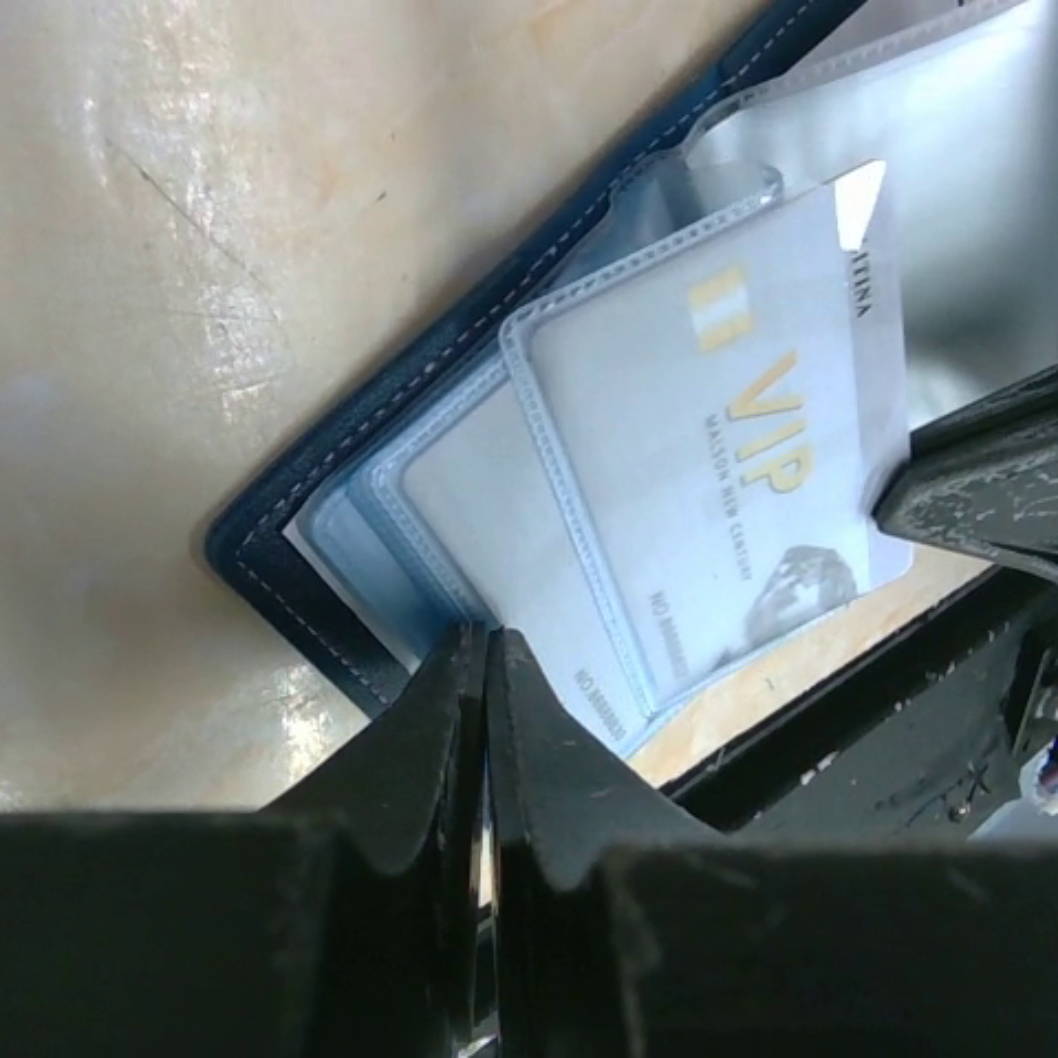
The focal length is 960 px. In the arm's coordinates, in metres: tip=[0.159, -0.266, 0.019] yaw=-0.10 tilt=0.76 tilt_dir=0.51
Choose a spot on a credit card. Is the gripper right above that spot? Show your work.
Credit card: pixel (699, 375)
Where the gripper would land: (446, 629)
Error right in the image ≈ 0.034 m
Error up in the image ≈ 0.041 m
Image right, in the arm's axes = (cos(yaw), sin(yaw)) = (cos(-0.10), sin(-0.10)) = (0.995, -0.100)
Image up, in the arm's axes = (-sin(yaw), cos(yaw)) = (0.100, 0.995)
Move = error right · image right + error up · image up = 0.034 · (0.995, -0.100) + 0.041 · (0.100, 0.995) = (0.038, 0.037) m
New position = tip + move = (0.159, -0.266) + (0.038, 0.037) = (0.197, -0.229) m
Length of the move = √(0.038² + 0.037²) = 0.053 m
Lined up (within 0.02 m)? 0.053 ≥ 0.02, so no
